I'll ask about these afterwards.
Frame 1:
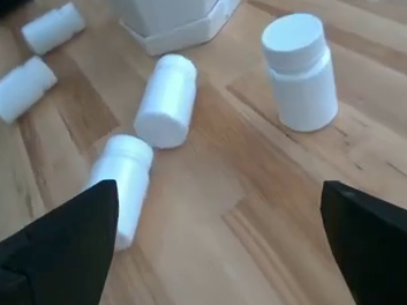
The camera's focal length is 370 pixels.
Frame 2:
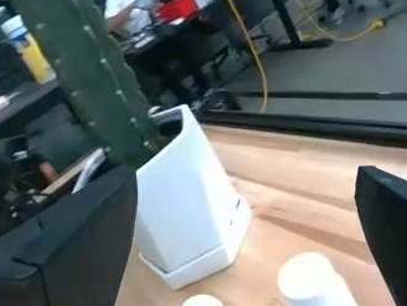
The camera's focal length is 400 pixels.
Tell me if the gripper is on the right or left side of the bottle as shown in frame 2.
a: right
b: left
b
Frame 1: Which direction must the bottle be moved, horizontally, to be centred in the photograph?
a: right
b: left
b
